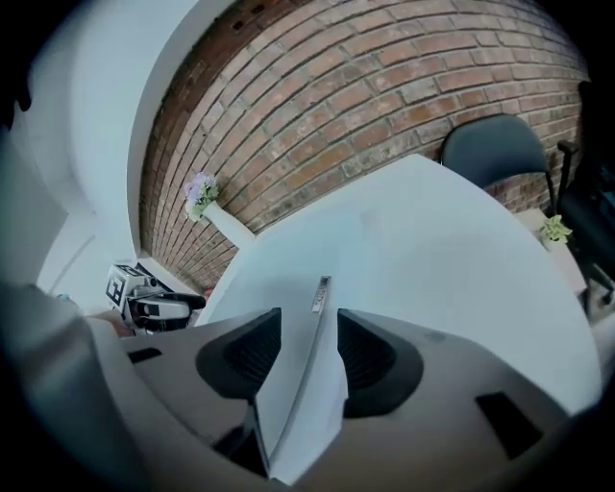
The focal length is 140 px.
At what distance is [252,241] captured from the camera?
2.079 ft

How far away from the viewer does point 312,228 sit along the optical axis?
1.262 feet

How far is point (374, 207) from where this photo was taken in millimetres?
289

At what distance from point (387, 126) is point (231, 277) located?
2.325 ft

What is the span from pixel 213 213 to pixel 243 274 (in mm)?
297

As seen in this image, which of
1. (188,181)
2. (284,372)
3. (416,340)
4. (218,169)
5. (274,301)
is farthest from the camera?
(188,181)

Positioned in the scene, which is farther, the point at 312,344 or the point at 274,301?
the point at 274,301

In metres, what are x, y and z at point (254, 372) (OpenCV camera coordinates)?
(-0.033, 0.078, 0.066)

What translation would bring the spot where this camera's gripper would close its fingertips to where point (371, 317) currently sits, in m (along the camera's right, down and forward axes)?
(0.049, -0.002, -0.020)

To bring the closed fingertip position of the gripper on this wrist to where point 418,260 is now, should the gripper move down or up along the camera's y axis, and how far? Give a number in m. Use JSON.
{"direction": "up", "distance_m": 0.028}

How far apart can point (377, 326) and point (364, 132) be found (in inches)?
18.05

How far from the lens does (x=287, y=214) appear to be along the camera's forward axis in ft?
1.881

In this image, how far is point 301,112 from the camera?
0.332 m

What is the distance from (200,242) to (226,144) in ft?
2.304

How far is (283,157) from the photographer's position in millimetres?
426

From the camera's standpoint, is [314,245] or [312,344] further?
[314,245]

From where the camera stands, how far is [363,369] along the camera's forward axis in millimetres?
70

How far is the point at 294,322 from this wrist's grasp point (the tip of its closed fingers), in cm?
13.0

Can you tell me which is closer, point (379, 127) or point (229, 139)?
point (379, 127)

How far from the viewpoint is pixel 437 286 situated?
123mm

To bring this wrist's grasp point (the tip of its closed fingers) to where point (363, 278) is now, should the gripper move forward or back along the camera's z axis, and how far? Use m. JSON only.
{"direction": "forward", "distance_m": 0.087}

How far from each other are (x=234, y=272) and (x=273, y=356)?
492 millimetres

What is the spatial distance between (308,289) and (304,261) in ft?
0.244

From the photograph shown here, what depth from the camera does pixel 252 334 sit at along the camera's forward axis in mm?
69

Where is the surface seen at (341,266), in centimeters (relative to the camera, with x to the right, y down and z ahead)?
(5.4, 4.3, 23.6)

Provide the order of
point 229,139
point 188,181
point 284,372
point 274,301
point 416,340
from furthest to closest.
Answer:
1. point 188,181
2. point 229,139
3. point 274,301
4. point 284,372
5. point 416,340

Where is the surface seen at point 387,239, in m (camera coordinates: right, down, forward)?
(0.123, -0.002, 0.211)
